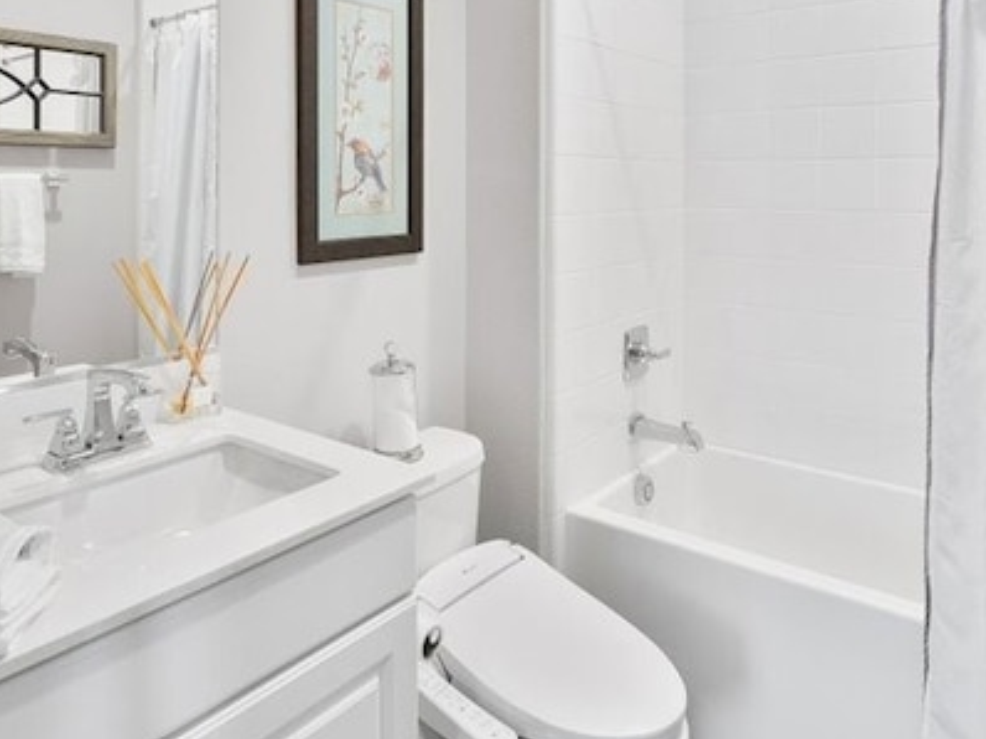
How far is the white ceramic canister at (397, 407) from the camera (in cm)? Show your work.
Edge pixels: (392, 342), (399, 459)
True size ≈ 24.6 cm
Apparent size = √((399 - 392)² + (459 - 342)²) = 117 px
Focal length ≈ 840 px
Depth = focal length × true size / apparent size = 840 × 24.6 / 117 = 176.6 cm
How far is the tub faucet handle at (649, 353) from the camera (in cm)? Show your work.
Edge pixels: (626, 381), (669, 348)
True size ≈ 15.1 cm
Apparent size = √((669 - 626)² + (381 - 348)²) = 54 px
Depth = focal length × true size / apparent size = 840 × 15.1 / 54 = 234.9 cm
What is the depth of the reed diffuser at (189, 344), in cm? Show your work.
Edge pixels: (245, 256), (177, 416)
True size ≈ 31.5 cm
Apparent size = √((245 - 177)² + (416 - 256)²) = 174 px
Depth = focal length × true size / apparent size = 840 × 31.5 / 174 = 152.1 cm
